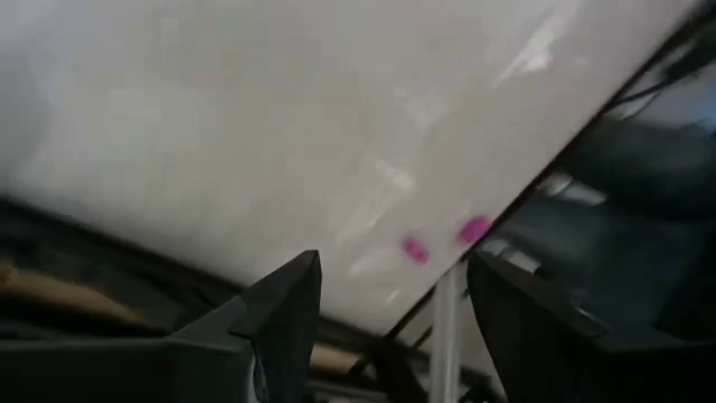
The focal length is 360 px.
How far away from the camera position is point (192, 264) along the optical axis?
25.3 cm

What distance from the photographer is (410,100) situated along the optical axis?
281 mm

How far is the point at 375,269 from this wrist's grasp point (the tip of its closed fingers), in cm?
25.7

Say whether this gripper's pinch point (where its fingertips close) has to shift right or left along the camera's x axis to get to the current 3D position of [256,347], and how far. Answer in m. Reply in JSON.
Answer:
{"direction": "left", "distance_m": 0.028}

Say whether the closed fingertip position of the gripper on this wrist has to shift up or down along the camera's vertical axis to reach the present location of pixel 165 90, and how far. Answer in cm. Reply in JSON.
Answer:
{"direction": "up", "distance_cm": 8.0}

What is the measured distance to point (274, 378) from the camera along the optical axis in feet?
0.23

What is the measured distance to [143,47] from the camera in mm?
178

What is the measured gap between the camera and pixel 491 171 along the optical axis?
1.265 ft

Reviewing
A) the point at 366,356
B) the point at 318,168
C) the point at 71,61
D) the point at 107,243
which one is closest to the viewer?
the point at 71,61

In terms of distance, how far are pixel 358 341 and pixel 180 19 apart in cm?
30.8

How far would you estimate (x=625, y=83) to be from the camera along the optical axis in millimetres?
424

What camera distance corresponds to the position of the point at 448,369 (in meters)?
0.33

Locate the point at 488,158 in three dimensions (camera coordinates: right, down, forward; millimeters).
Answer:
(130, -47, 370)

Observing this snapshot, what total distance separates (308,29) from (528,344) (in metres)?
0.20

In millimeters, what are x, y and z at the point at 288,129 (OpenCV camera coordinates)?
(-49, -50, 241)

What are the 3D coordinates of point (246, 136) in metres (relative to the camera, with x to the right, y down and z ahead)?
(-0.072, -0.043, 0.228)

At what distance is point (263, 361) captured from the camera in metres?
0.06

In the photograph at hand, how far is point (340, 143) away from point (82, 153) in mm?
155

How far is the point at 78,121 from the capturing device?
18.0 cm

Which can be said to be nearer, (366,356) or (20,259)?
(20,259)

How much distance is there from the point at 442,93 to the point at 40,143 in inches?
10.26

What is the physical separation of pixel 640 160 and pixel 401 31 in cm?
44.8

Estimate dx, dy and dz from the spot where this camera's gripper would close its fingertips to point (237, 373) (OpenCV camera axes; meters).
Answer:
(-0.029, 0.006, -0.056)

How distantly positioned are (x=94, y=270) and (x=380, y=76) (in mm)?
219

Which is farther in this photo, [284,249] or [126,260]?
[284,249]

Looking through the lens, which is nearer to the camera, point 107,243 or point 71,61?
point 71,61

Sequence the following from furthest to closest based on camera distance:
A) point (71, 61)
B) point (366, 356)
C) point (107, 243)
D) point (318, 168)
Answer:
point (366, 356) → point (318, 168) → point (107, 243) → point (71, 61)
